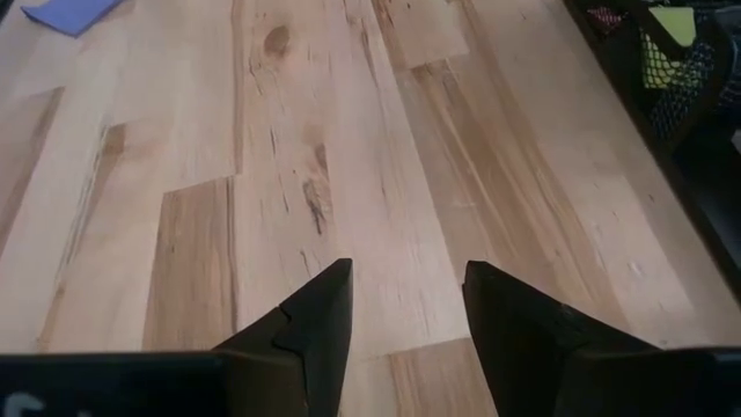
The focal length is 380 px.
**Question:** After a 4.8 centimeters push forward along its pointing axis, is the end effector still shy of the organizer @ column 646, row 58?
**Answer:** Yes.

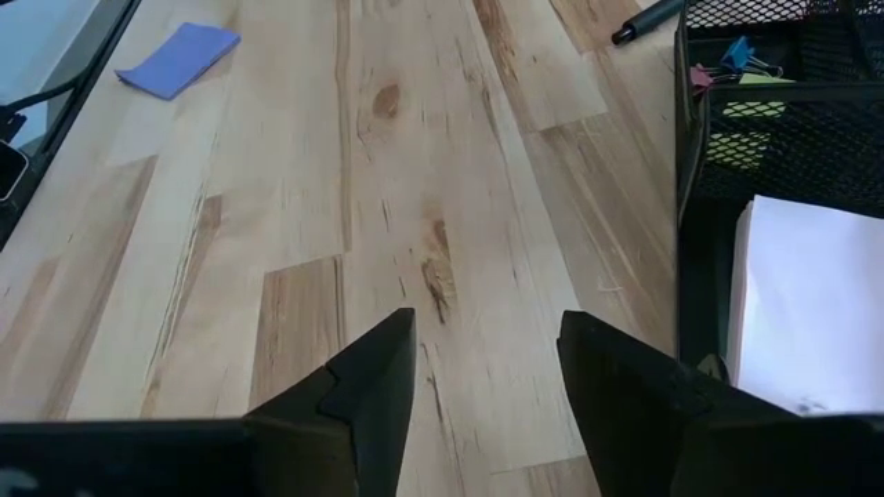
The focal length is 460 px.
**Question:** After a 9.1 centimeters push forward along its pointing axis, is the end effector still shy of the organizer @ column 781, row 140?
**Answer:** No.

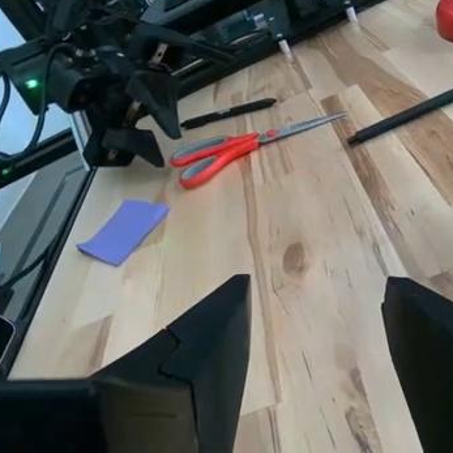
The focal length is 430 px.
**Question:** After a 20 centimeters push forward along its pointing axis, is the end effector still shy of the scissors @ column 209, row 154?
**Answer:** Yes.

